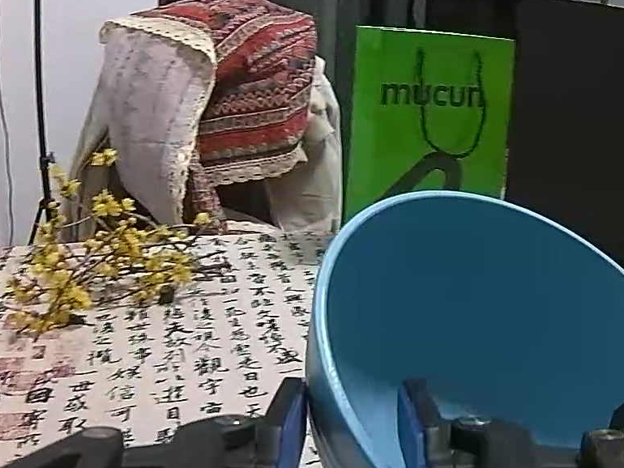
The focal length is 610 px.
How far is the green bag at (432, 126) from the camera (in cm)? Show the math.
True span: about 19.1 cm
Edge pixels: (351, 121), (507, 132)
Span in the image = sqrt((507 - 351)^2 + (132 - 121)^2) = 156 px
Distance from the camera = focal length * true span / span in the image = 610 * 19.1 / 156 = 74.7 cm
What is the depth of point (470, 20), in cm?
323.6
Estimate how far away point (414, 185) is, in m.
0.718
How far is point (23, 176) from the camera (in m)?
1.742
